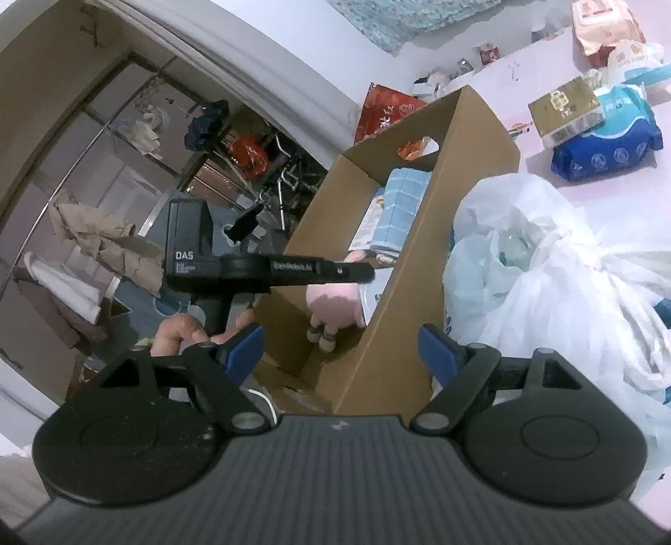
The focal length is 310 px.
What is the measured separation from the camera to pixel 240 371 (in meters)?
0.094

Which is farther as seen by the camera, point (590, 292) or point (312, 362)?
point (312, 362)

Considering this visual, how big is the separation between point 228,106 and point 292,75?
1144mm

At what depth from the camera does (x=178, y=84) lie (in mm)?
2483

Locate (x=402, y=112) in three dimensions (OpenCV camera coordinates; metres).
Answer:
(0.302, -0.724, 1.476)

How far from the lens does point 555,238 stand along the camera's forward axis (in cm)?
11.7

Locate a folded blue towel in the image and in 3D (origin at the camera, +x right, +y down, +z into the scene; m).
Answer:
[402,197], at (0.082, -0.079, 0.430)

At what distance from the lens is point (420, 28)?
4.578 feet

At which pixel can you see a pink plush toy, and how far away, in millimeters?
[335, 302], 409 millimeters

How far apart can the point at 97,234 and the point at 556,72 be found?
2.228 m

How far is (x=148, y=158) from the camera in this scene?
241.8 cm

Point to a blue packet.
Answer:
(608, 146)

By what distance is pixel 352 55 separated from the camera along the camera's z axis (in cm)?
152.7

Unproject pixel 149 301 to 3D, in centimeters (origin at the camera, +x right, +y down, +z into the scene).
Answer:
(-158.8, 39.6, 217.3)

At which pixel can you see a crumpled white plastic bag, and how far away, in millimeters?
[545, 272], 113 millimeters

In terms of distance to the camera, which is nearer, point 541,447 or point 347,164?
point 541,447

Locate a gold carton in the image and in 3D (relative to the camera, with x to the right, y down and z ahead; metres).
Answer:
[562,109], at (0.218, -0.144, 0.231)

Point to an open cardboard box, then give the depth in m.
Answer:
(419, 272), 0.234 m

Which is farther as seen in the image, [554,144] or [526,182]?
[554,144]

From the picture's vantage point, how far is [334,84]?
144.2cm

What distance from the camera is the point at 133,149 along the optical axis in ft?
7.631

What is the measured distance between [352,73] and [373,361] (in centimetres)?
168.7

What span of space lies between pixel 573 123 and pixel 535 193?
0.160 metres
